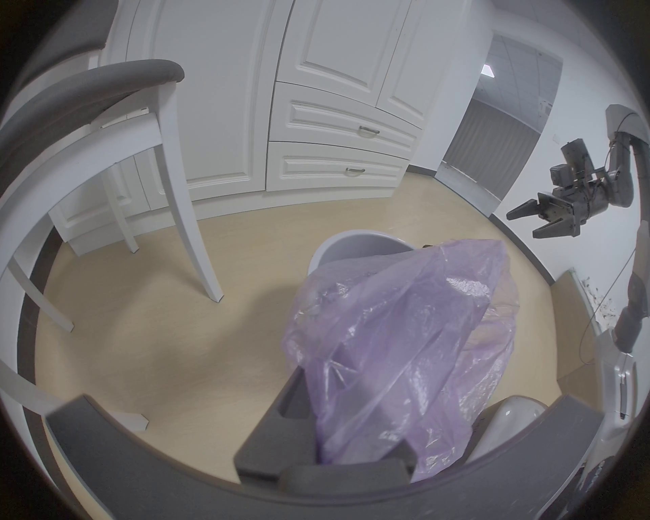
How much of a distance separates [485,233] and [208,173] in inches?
77.64

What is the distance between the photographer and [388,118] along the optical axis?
0.59 metres

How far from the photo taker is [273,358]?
328mm

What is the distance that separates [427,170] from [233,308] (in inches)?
103.95

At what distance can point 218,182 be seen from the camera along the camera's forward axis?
0.48 metres

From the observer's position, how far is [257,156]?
48.9cm

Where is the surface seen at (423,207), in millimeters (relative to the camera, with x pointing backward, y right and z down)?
(-1111, 695, -382)

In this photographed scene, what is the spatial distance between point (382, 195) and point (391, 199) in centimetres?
7.7

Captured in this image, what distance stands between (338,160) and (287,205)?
0.919 ft

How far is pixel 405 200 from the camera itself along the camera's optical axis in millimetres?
1089

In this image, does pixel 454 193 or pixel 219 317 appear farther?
pixel 454 193

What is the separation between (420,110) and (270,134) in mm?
728

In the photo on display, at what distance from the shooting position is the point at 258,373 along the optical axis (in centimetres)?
29.9

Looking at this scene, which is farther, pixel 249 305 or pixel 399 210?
pixel 399 210

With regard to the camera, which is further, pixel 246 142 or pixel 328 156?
pixel 328 156

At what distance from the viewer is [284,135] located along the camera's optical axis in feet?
1.56

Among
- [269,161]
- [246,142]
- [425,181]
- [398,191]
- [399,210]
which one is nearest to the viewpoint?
[246,142]

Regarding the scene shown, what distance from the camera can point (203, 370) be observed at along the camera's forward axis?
0.891 ft

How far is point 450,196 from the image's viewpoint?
1.64 metres

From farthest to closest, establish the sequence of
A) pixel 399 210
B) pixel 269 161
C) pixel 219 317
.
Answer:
pixel 399 210, pixel 269 161, pixel 219 317

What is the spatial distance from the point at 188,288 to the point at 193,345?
0.501ft

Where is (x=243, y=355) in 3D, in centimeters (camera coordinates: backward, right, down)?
(-31.5, -16.8, 19.5)

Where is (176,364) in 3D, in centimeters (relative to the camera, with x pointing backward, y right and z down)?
(-25.8, -30.5, 21.2)
